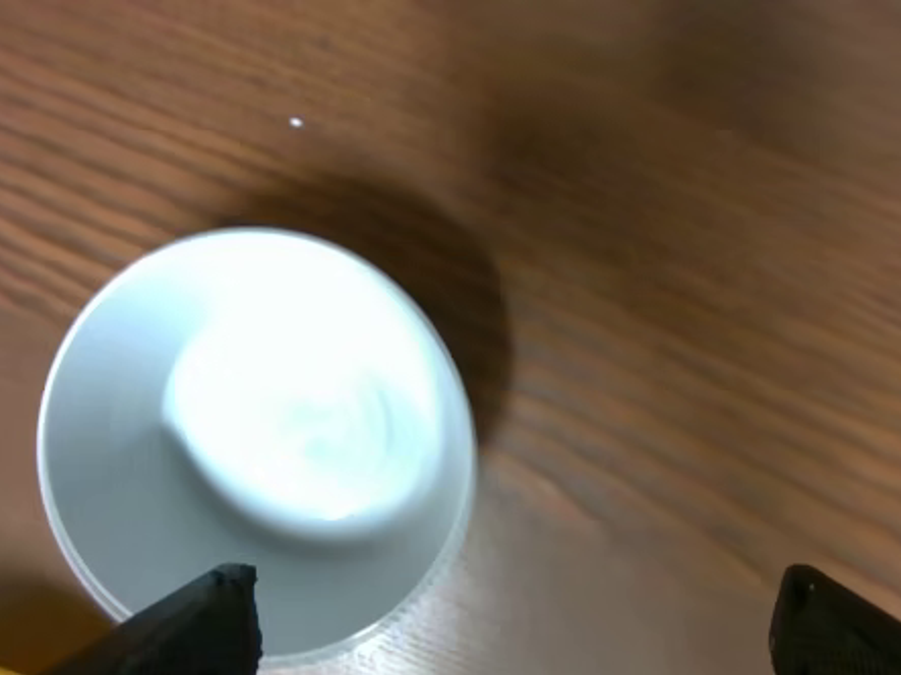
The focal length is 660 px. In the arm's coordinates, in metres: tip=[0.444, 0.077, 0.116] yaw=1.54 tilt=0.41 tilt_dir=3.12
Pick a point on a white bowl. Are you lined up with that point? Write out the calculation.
White bowl: at (259, 444)
Where the gripper would land: (500, 455)
Error right in the image ≈ -0.081 m
Error up in the image ≈ 0.003 m
Image right, in the arm's axes = (cos(yaw), sin(yaw)) = (cos(1.54), sin(1.54)) = (0.031, 1.000)
Image up, in the arm's axes = (-sin(yaw), cos(yaw)) = (-1.000, 0.031)
Move = error right · image right + error up · image up = -0.081 · (0.031, 1.000) + 0.003 · (-1.000, 0.031) = (-0.006, -0.081) m
Goal = tip + move = (0.444, 0.077) + (-0.006, -0.081) = (0.438, -0.004) m
Distance to move = √((-0.006)² + (-0.081)²) = 0.081 m
Lined up (within 0.02 m)? 0.081 ≥ 0.02, so no
